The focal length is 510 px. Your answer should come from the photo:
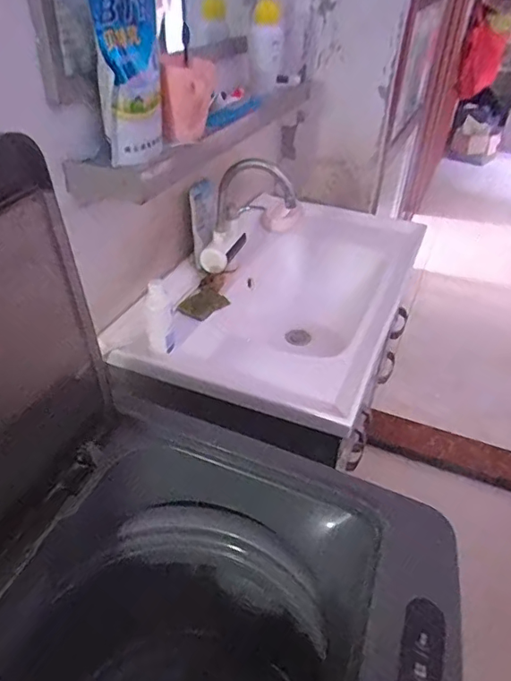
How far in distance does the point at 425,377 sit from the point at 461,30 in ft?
4.503

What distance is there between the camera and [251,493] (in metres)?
0.623

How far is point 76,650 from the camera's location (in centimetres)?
81.6

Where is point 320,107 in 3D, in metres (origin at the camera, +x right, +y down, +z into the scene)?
(0.157, -0.560, 1.268)

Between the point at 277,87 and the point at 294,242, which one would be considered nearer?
the point at 277,87

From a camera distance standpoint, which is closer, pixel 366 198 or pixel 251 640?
pixel 251 640

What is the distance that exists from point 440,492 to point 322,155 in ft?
3.493

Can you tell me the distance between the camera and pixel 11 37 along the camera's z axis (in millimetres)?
583

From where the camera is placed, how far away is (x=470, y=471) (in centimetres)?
164.1

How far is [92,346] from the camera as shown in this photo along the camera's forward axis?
571 mm

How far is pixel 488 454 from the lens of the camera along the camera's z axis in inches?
65.56

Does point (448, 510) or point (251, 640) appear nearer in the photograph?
point (251, 640)

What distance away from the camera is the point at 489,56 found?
245.6 cm

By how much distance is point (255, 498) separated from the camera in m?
0.624

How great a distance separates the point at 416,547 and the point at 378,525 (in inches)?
1.80

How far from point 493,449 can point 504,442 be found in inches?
8.00

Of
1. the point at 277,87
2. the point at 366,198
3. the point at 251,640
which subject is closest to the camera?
the point at 251,640

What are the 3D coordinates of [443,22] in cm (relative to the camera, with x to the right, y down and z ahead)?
(66.5, -112.2, 188.4)

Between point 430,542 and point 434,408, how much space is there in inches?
55.02

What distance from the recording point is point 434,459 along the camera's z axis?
5.483 ft

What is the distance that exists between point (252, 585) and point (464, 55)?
2.394m

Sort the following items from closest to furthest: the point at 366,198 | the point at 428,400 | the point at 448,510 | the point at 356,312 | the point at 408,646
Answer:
1. the point at 408,646
2. the point at 356,312
3. the point at 366,198
4. the point at 448,510
5. the point at 428,400

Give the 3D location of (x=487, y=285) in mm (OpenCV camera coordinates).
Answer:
(1007, -238, 2271)
